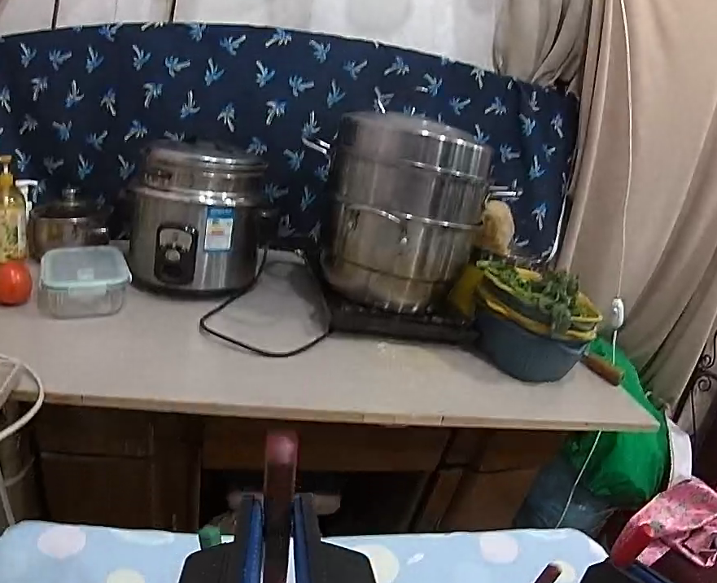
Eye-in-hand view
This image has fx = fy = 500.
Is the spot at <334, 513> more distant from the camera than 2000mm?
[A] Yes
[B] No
[B] No
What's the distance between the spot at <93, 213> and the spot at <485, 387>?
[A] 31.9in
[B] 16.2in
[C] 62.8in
[A] 31.9in
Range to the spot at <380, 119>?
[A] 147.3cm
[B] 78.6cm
[B] 78.6cm
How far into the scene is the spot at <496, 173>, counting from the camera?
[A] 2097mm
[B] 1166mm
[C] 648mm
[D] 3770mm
[B] 1166mm
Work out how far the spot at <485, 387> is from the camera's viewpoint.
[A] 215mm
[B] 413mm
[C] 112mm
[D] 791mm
[D] 791mm
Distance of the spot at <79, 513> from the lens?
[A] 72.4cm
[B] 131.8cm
[A] 72.4cm
